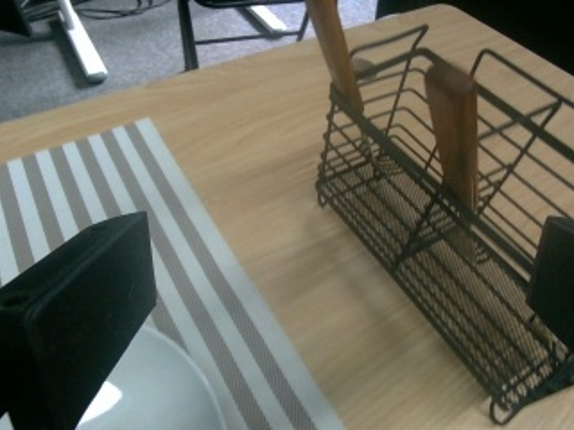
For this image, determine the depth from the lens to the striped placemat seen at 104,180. 34.2 cm
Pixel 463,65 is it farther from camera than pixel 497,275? Yes
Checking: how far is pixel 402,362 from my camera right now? 25.6 cm
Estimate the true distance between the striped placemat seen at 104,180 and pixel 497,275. 33.3 cm
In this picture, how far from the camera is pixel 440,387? 24.7 cm
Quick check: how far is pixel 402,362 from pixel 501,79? 39.0 cm
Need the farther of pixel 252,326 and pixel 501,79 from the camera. Pixel 501,79
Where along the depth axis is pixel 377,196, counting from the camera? 33.0 cm
